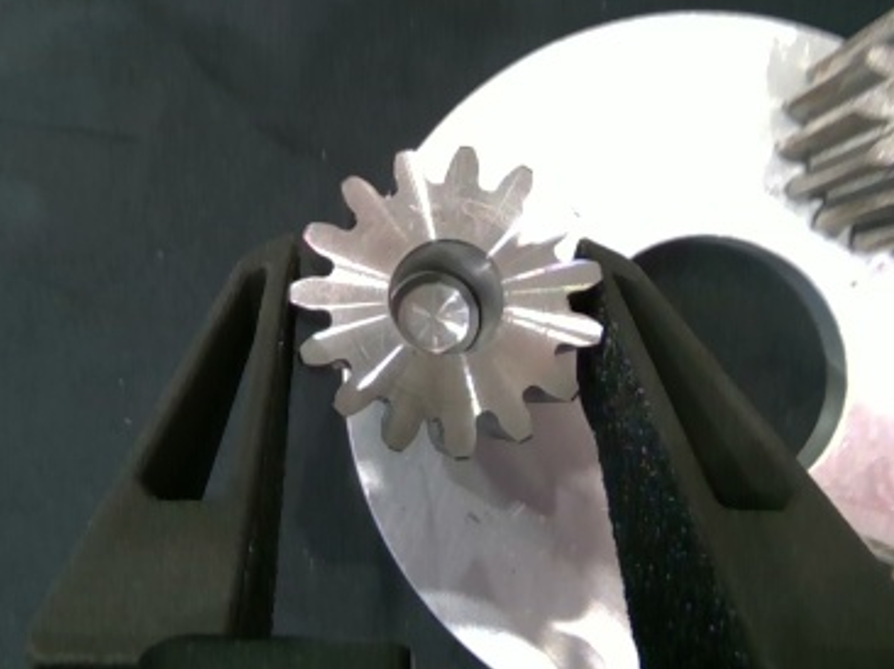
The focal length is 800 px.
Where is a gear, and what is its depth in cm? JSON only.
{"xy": [440, 294], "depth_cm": 10.5}
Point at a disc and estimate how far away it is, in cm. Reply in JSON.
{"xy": [641, 118], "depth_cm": 15.5}
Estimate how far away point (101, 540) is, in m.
0.072
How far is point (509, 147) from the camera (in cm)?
15.4
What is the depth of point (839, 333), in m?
0.154
